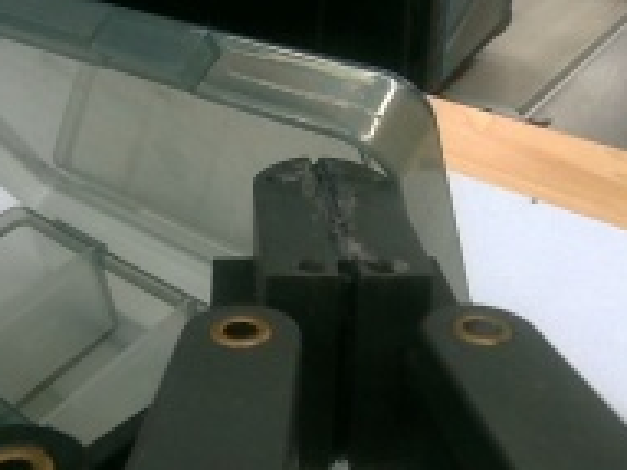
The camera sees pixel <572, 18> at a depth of 235 cm.
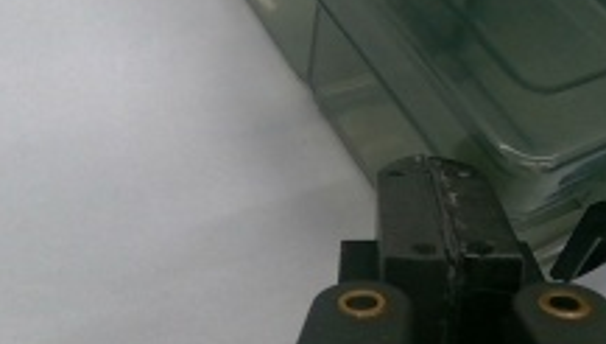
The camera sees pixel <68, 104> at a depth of 15 cm.
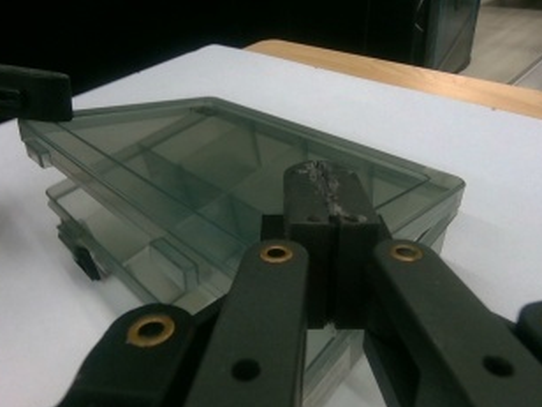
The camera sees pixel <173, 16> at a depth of 86 cm.
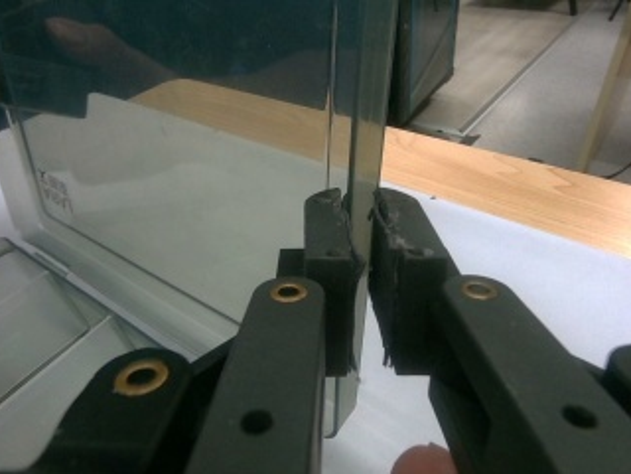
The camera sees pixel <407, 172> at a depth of 33 cm.
